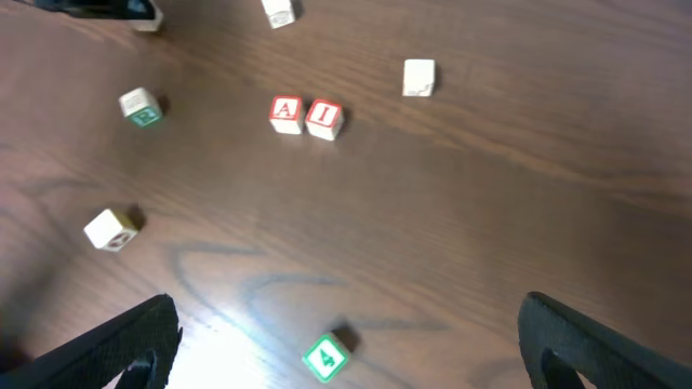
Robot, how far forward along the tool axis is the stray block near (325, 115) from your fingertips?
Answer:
Approximately 30.4 cm.
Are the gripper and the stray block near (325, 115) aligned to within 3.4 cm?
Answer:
Yes.
